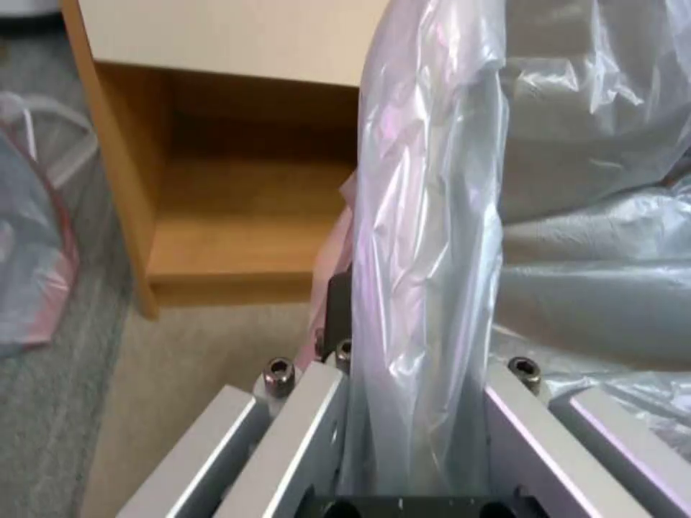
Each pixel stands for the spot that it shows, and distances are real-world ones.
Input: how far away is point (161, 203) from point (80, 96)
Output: My estimate is 39.5 cm.
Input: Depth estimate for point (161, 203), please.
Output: Close to 51.8 cm.
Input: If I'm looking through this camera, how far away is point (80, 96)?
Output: Looks like 72.4 cm.
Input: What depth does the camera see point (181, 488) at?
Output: It's roughly 6.6 cm from the lens.
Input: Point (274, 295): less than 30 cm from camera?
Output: No
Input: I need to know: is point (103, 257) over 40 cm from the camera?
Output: Yes
